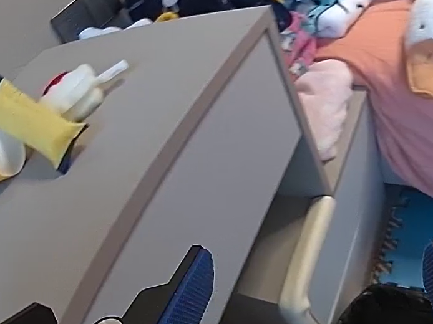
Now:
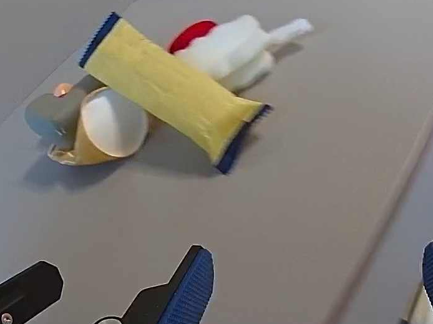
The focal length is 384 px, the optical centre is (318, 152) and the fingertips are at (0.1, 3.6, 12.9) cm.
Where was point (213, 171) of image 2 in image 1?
[56, 173]
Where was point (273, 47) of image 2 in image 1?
[103, 85]
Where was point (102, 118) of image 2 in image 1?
out of view
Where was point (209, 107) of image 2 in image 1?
[50, 131]
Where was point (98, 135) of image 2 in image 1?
out of view
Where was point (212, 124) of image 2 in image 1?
[52, 142]
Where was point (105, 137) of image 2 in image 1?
out of view
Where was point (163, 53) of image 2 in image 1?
[28, 99]
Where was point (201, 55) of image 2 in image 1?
[52, 97]
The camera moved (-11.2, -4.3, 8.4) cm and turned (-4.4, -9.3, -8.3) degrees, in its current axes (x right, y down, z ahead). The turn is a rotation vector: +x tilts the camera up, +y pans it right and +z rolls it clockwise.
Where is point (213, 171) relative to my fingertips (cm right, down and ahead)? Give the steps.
Same point in image 1: (56, 173)
Lens distortion: too large to triangulate
Depth by eye ≈ 22.1 cm
Right of the camera ≈ -6.2 cm
Down from the camera ≈ 1.1 cm
Offset = (right, down, depth) - fingertips = (-6.2, 1.1, 22.1) - (0.1, 3.6, 12.9) = (-6.3, -2.5, 9.2) cm
Between the fingers? no
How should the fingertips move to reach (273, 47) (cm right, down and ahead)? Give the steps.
Same point in image 1: (103, 85)
Lens distortion: too large to triangulate
Depth by eye ≈ 29.7 cm
Right of the camera ≈ -3.6 cm
Down from the camera ≈ -8.4 cm
Offset = (right, down, depth) - fingertips = (-3.6, -8.4, 29.7) - (0.1, 3.6, 12.9) = (-3.7, -12.0, 16.8) cm
Between the fingers? no
